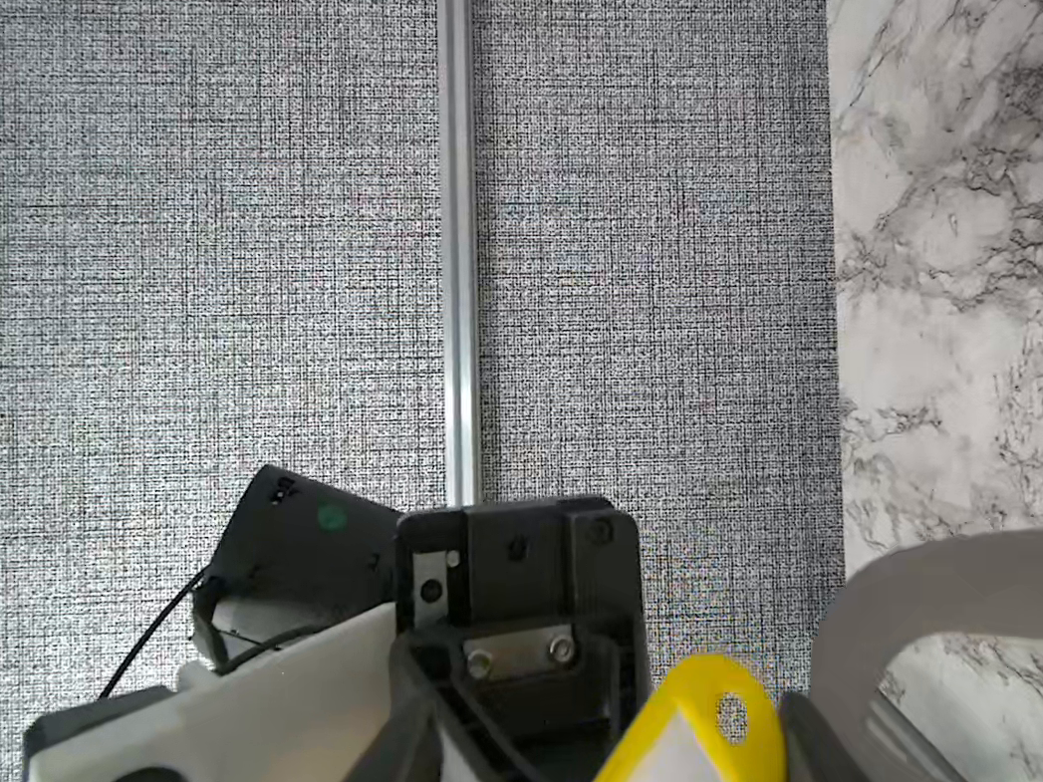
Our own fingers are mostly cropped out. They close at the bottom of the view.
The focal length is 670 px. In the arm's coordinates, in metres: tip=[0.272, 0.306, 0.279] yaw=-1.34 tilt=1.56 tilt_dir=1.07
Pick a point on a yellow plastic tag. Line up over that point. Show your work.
Yellow plastic tag: at (678, 775)
Spot straight below the gripper: (719, 730)
Error right in the image ~ 0.003 m
Error up in the image ~ -0.005 m
Image right, in the arm's axes = (cos(yaw), sin(yaw)) = (cos(-1.34), sin(-1.34)) = (0.229, -0.973)
Image up, in the arm's axes = (-sin(yaw), cos(yaw)) = (0.973, 0.229)
Move = error right * image right + error up * image up = 0.003 * (0.229, -0.973) + (-0.005) * (0.973, 0.229) = (-0.004, -0.004) m
Goal = tip + move = (0.272, 0.306) + (-0.004, -0.004) = (0.268, 0.302) m
Distance to move = sqrt((-0.004)**2 + (-0.004)**2) = 0.006 m
Already lined up (within 0.02 m)? 0.006 < 0.02, so yes
